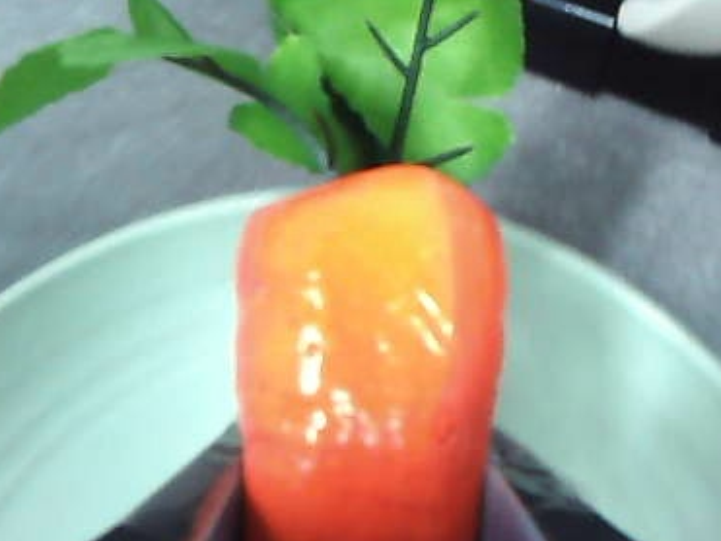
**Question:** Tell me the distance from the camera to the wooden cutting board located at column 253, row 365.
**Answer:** Not found.

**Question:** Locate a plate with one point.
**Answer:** column 16, row 454

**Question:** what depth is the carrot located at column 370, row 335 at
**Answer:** 10.0 cm.

